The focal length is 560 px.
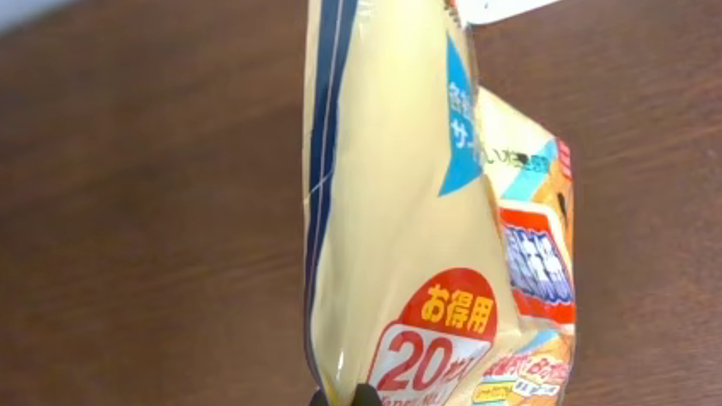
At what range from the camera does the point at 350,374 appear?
8.8 centimetres

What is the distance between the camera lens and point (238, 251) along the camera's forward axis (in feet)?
1.09

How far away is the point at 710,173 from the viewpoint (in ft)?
0.90

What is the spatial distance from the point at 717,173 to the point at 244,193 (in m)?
0.26

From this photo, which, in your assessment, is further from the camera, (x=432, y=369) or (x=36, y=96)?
(x=36, y=96)

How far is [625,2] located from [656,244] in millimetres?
134

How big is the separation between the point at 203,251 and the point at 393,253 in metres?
0.27

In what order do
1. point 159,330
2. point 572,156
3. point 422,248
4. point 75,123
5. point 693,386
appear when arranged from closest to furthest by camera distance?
1. point 422,248
2. point 693,386
3. point 572,156
4. point 159,330
5. point 75,123

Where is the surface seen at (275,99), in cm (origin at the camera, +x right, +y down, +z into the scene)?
(-5.4, -6.5, 35.2)

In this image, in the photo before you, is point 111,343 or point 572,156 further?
point 111,343

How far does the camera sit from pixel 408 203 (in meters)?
0.10

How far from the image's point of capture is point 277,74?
1.169 feet

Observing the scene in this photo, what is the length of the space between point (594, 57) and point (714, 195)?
0.09 metres

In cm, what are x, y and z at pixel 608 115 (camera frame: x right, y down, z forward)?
(13.0, -4.6, 29.4)

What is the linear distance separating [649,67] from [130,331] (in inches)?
13.18

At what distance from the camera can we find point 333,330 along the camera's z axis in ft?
0.29

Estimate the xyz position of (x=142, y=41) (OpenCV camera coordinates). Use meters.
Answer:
(-0.156, -0.115, 0.394)

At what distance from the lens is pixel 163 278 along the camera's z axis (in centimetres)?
34.3

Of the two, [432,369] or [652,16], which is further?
[652,16]

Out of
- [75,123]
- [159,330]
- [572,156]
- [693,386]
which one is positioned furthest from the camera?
[75,123]

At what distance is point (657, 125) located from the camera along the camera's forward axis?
11.25 inches

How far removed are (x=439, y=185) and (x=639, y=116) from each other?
9.05 inches

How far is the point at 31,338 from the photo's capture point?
35.9 cm
